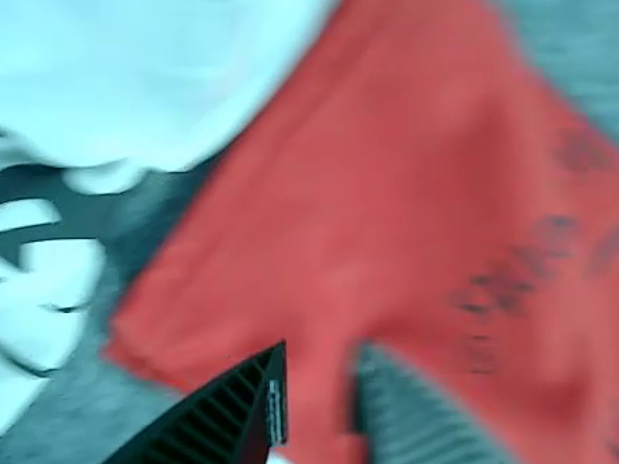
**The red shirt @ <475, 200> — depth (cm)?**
19.0 cm

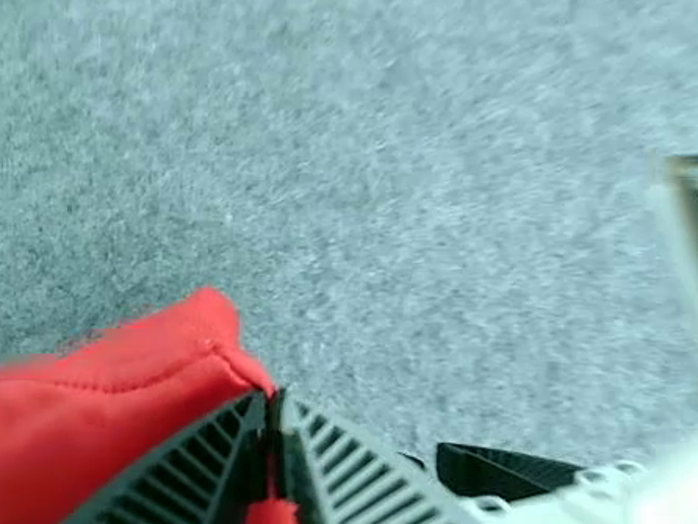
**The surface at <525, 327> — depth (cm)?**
27.4 cm

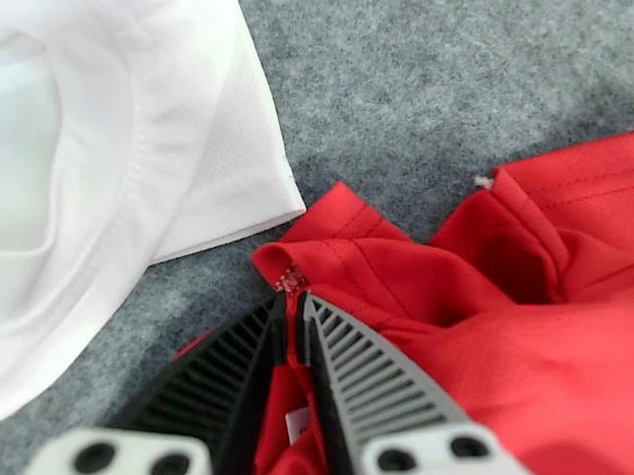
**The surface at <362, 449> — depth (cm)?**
7.5 cm

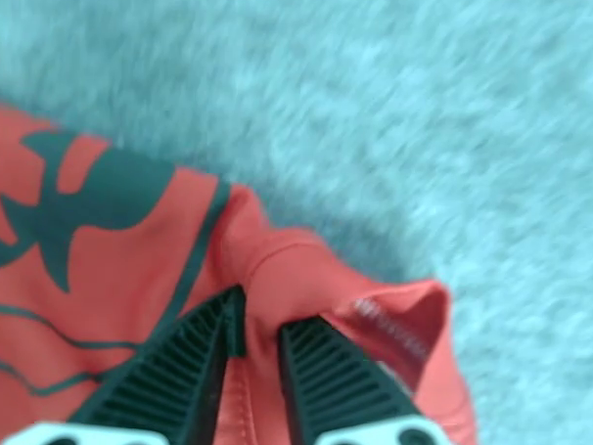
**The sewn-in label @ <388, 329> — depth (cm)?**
12.1 cm

